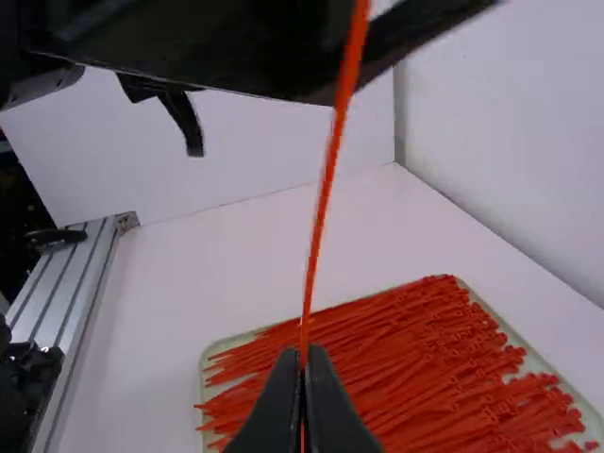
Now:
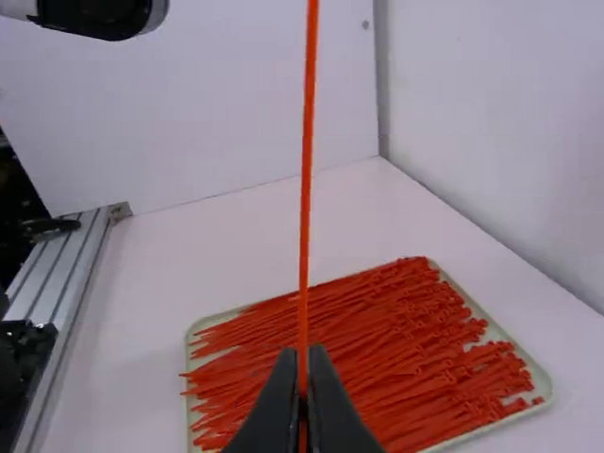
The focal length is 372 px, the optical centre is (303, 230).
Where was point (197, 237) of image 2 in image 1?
[208, 249]
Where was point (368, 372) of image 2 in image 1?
[399, 406]
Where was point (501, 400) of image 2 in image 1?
[550, 443]
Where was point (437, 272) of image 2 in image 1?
[466, 292]
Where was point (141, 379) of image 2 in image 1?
[152, 409]
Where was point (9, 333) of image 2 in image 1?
[13, 357]
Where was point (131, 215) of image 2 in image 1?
[139, 225]
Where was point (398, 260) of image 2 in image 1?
[424, 278]
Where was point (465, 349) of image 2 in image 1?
[505, 382]
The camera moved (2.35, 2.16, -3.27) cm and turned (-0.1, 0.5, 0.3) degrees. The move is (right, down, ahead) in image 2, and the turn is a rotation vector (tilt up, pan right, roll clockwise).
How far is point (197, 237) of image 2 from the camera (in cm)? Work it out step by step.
Match in image 1: (208, 249)
Lens distortion: small
Without the rotation = (208, 249) rotated by (0.1, -0.5, -0.3) degrees = (205, 249)
Disparity in y = 249 - 237 = 12 px
Pixels from centre = 249 - 230 = 19 px
Depth = (focal length * move down - pixels from centre * move ahead) / disparity = (372 * 2.16 - 19 * (-3.27)) / 12 = (803.52 - (-62.13)) / 12 = 865.65 / 12 = 72.1 cm
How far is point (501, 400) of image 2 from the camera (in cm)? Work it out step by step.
Match in image 1: (550, 443)
Lens distortion: small
Without the rotation = (550, 443) rotated by (0.1, -0.5, -0.3) degrees = (546, 440)
Disparity in x = 546 - 501 = 45 px
Pixels from centre = 546 - 303 = 243 px
Depth = (focal length * move right - pixels from centre * move ahead) / disparity = (372 * 2.35 - 243 * (-3.27)) / 45 = (874.2 - (-794.61)) / 45 = 1668.81 / 45 = 37.1 cm
